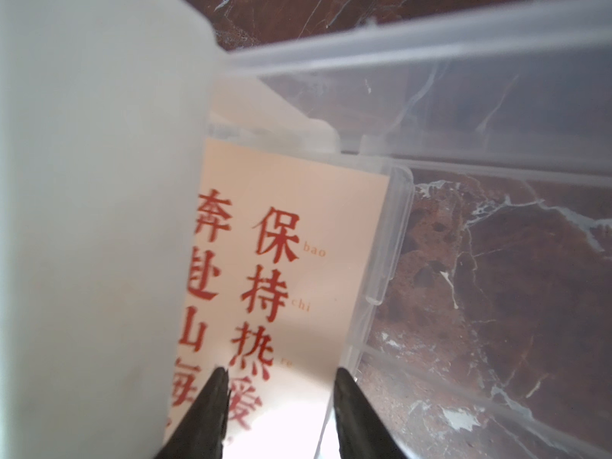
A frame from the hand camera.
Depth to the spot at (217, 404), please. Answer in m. 0.076 m
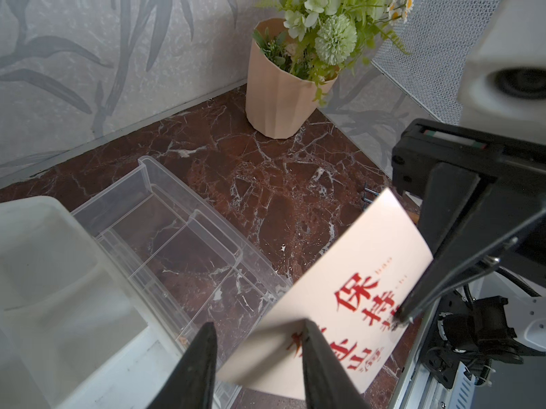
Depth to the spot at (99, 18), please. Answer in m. 0.341 m
